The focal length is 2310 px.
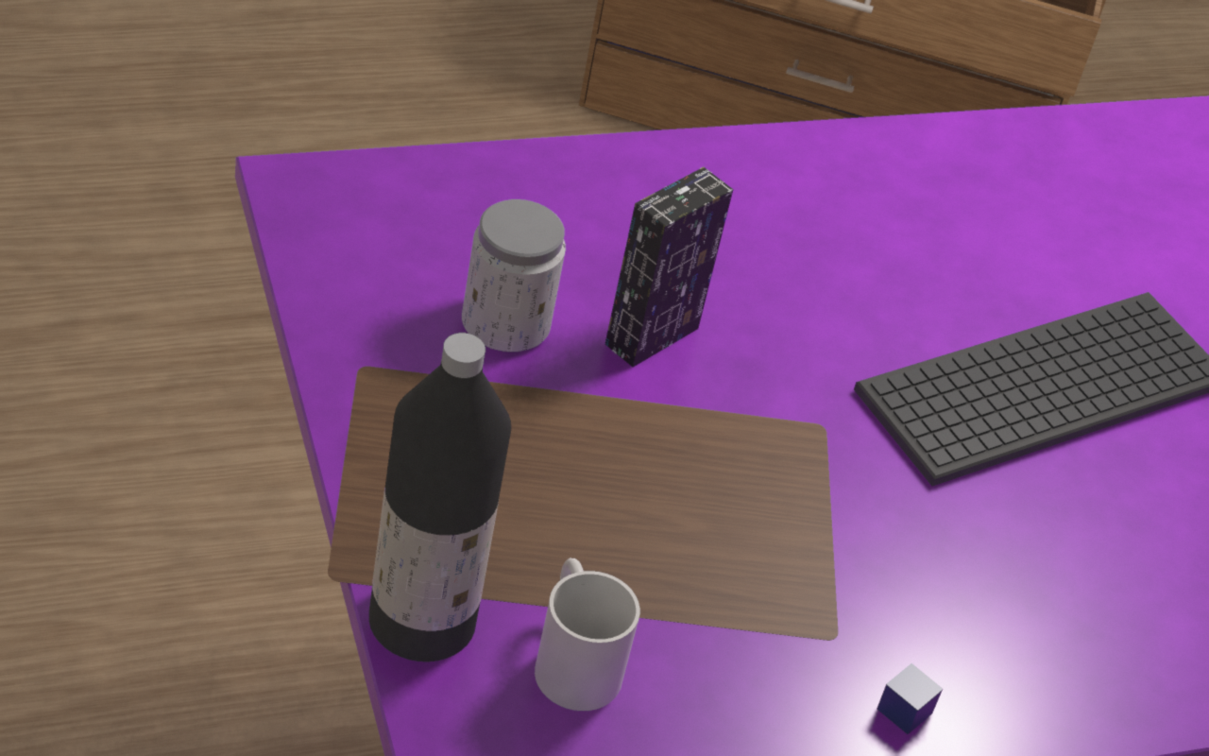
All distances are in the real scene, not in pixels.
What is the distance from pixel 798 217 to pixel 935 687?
0.611 metres

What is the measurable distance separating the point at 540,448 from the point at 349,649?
106.1 centimetres

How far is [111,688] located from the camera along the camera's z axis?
291.8cm

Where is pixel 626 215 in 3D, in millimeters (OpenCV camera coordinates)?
(22, -160, 2279)

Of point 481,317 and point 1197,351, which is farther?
point 1197,351

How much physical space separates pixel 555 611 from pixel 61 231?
6.143ft

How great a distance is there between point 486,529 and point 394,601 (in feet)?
0.343

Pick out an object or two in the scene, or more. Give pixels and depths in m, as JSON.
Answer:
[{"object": "jar", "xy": [514, 275], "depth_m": 2.044}, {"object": "block", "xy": [910, 698], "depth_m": 1.859}]

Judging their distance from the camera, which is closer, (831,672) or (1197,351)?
(831,672)

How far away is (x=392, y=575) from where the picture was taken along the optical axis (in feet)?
5.888

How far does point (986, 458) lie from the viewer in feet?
6.874

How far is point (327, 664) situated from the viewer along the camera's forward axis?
299.6 centimetres

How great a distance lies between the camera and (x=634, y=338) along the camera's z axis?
6.912 ft

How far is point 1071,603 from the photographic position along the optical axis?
2005 millimetres

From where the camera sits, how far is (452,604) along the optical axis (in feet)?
5.931

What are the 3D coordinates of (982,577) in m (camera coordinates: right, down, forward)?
(0.329, 0.174, 2.010)

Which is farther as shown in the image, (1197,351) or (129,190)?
(129,190)

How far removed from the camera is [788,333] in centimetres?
219.4
